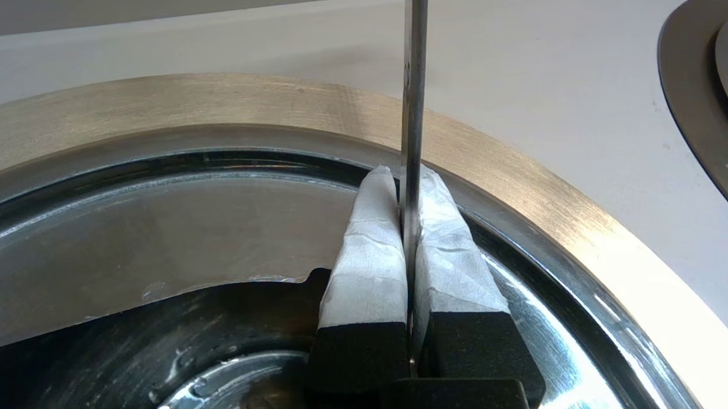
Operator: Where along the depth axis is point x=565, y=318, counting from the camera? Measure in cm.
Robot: About 12.8cm from the camera.
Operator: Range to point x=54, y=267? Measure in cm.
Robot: About 11.4cm from the camera.
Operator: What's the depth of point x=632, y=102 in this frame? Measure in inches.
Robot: 8.2in, roughly.
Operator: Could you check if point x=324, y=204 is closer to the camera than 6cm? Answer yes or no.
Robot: No
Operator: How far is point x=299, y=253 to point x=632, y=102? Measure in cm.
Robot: I'd say 18.6cm.
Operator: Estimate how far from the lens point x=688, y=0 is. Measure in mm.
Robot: The camera is 275mm from point x=688, y=0.
